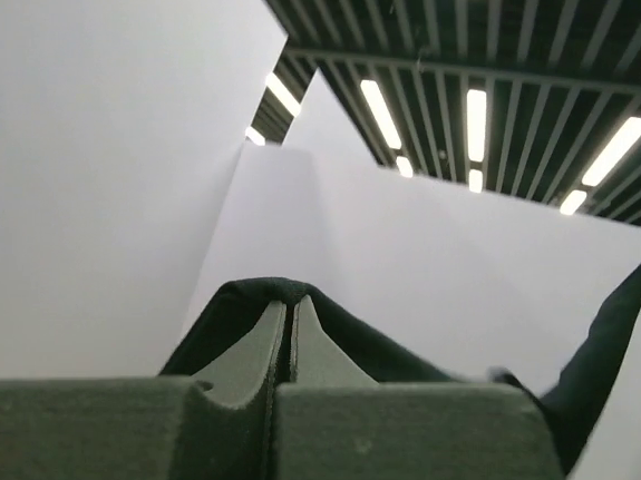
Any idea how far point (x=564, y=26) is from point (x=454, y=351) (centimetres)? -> 184.6 cm
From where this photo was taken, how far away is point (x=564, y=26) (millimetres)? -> 1985 mm
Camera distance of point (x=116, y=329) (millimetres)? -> 866 mm
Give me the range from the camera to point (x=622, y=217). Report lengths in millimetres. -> 3946 mm
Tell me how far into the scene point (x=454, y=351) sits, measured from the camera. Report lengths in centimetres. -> 83.2 cm
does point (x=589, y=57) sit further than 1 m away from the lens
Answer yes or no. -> yes
